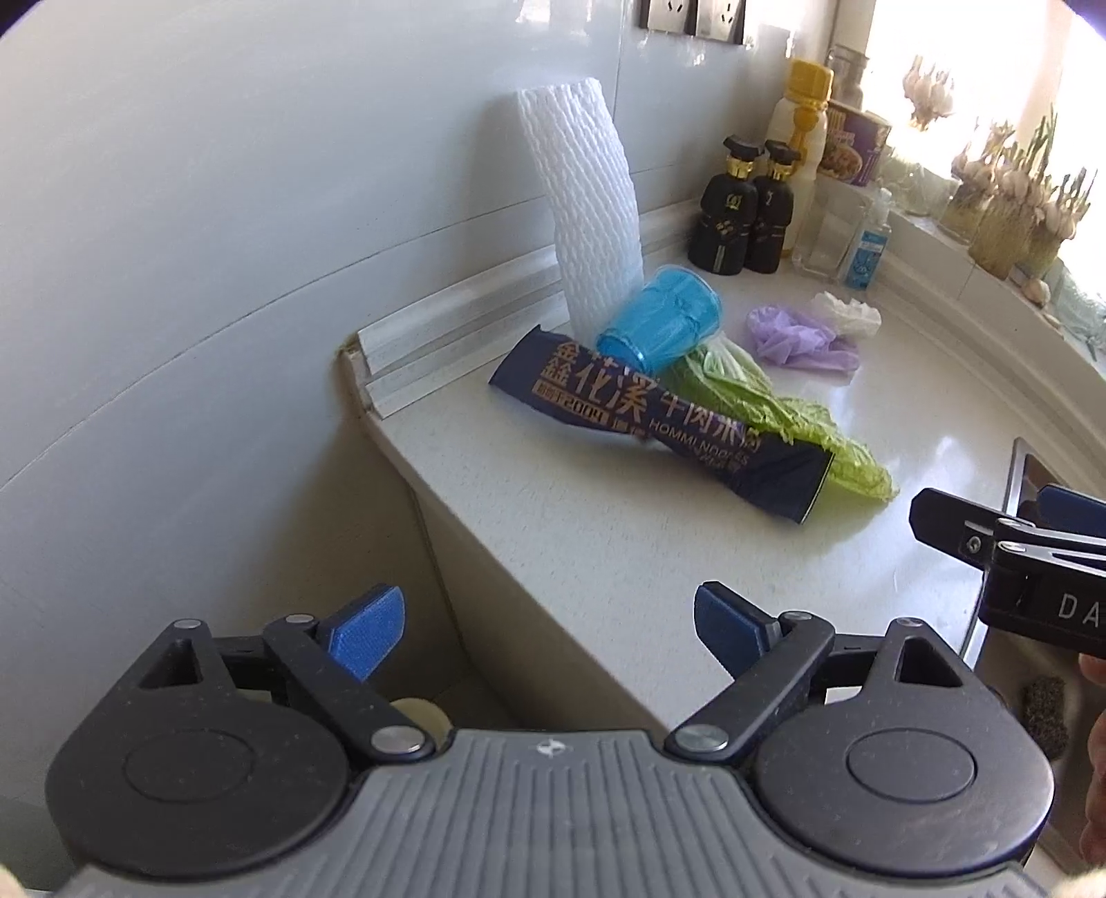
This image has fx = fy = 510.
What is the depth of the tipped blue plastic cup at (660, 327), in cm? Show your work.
Physical size ≈ 5.5 cm
Edge pixels: (631, 293), (684, 354)
Size in the image = √((684 - 631)² + (354 - 293)²) = 81 px
Distance = focal length · physical size / size in the image = 510 · 5.5 / 81 = 34.6 cm
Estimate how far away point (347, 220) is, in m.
0.23
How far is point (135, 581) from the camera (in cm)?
24.9
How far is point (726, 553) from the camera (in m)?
0.27
